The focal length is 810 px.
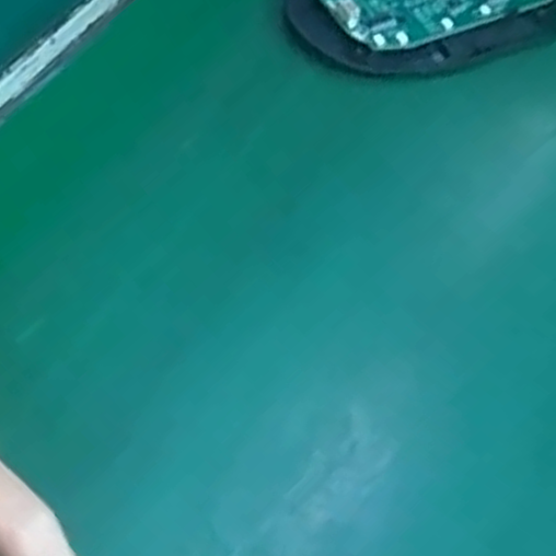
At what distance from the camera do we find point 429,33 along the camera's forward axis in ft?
0.966

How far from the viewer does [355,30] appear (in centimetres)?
28.6

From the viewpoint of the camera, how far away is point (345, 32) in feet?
0.944

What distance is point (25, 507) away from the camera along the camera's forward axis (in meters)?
0.167

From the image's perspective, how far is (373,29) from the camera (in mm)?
287

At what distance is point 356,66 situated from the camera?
288 millimetres

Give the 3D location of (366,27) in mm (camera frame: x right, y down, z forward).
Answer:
(30, -86, 287)

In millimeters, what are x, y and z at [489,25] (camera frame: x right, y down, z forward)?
(76, -90, 304)

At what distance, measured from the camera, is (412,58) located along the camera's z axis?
0.292 metres

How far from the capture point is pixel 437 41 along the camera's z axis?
11.60 inches

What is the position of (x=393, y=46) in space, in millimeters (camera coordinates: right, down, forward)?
(39, -79, 288)

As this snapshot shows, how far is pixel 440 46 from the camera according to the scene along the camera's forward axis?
0.968 feet
